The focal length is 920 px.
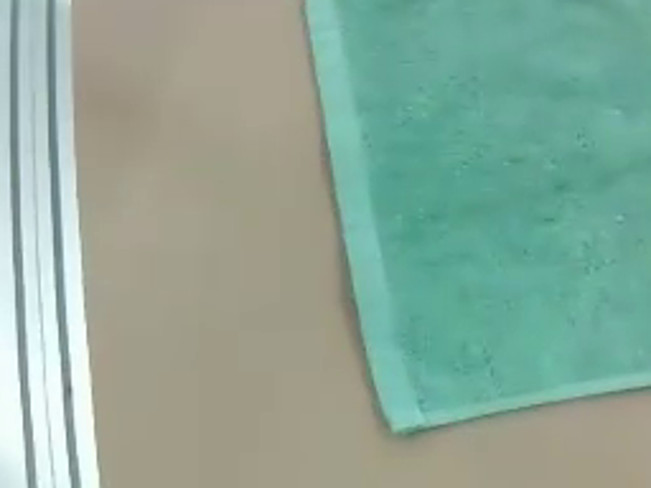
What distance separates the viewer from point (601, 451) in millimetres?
433

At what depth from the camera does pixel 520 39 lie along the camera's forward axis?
50.7 cm

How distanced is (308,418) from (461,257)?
11.2 cm

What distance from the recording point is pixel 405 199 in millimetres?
478

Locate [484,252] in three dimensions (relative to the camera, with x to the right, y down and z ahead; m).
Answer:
(0.081, 0.004, 0.467)

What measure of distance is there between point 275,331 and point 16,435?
232mm

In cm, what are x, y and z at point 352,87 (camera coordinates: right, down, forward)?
(1.4, -8.6, 50.0)

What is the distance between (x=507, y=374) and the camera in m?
0.446

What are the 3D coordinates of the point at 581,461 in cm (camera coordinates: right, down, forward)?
(12.6, 10.5, 43.2)

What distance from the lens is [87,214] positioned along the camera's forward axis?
1.584ft

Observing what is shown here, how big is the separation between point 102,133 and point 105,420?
158mm

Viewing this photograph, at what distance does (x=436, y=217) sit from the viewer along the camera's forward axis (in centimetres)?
47.4

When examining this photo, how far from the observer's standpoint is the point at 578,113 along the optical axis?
1.611 feet

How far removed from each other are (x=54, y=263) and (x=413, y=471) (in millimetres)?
309

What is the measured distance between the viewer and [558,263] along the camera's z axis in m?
0.463

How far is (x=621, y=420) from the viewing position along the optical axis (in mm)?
438

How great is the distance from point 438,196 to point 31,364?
0.300 m

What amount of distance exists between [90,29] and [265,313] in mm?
203
